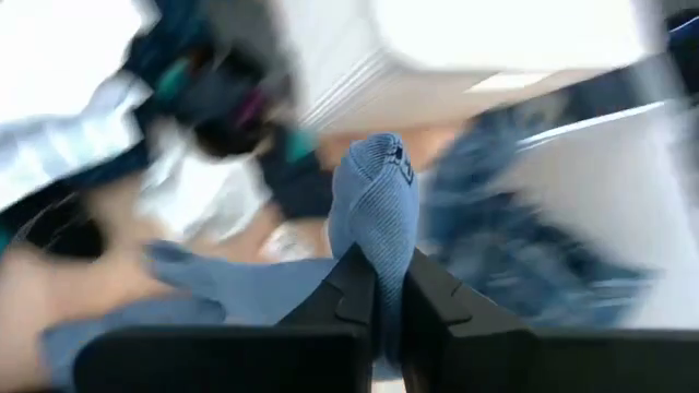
Input: Depth reading at the spot at [23, 76] in cm? Use a full sentence.
Output: The spot at [23, 76] has a depth from the camera of 23.2 cm.
Input: Give me the depth of the spot at [62, 122]. (in cm) Use a full sentence.
Output: In camera coordinates, the spot at [62, 122] has a depth of 24.4 cm.
Input: Depth reading at the spot at [431, 365] in cm? Use a full sentence.
Output: From the viewpoint of this photo, the spot at [431, 365] is 6.8 cm away.
